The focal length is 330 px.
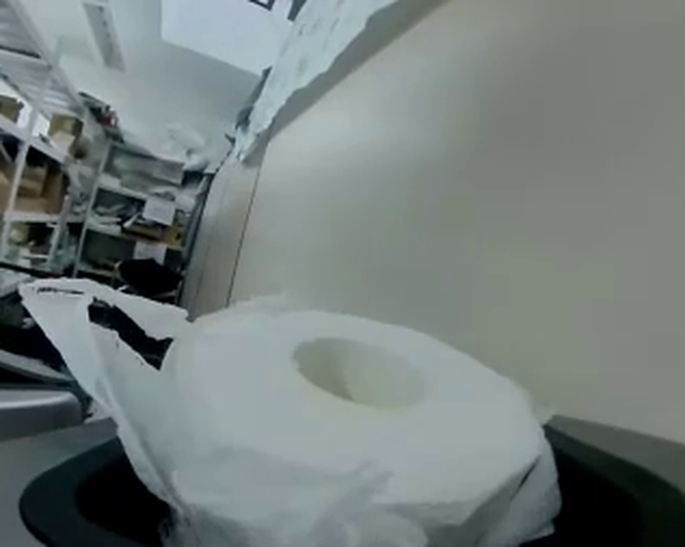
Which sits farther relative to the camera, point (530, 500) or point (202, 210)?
point (202, 210)

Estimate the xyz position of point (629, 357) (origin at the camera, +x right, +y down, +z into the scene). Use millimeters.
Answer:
(87, 27, 79)

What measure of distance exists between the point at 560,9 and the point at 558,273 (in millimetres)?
127

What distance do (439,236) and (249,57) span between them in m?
2.864

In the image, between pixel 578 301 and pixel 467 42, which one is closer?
pixel 578 301

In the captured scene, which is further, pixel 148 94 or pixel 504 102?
pixel 148 94

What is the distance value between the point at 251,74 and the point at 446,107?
2745 millimetres

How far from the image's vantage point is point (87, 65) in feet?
8.345

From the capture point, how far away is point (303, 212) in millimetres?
351

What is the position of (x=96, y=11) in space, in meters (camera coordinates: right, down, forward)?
(-2.191, -2.290, 1.945)

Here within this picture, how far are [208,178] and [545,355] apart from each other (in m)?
2.444

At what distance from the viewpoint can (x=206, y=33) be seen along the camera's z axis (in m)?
2.116

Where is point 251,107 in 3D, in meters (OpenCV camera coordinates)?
(-0.337, -0.616, 1.097)

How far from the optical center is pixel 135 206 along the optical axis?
293.2cm

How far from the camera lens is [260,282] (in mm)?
449

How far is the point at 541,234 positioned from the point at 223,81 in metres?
3.081

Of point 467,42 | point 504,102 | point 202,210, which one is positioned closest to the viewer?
point 504,102

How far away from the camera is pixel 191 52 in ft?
6.961

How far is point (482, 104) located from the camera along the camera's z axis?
0.150 meters

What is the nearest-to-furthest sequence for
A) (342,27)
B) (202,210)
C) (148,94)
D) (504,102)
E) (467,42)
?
1. (504,102)
2. (467,42)
3. (342,27)
4. (202,210)
5. (148,94)

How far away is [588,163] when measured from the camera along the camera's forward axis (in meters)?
0.099

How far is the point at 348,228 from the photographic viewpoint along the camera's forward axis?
252mm

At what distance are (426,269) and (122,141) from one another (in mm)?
3714
